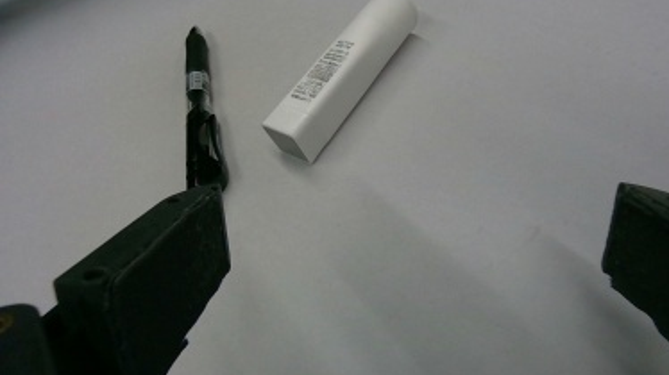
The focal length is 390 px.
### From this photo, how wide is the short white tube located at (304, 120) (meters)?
about 0.023 meters

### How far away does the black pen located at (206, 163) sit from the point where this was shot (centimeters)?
about 16.4 centimeters

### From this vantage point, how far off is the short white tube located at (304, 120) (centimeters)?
about 14.9 centimeters

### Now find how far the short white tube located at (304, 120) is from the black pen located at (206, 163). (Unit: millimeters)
about 49 millimeters

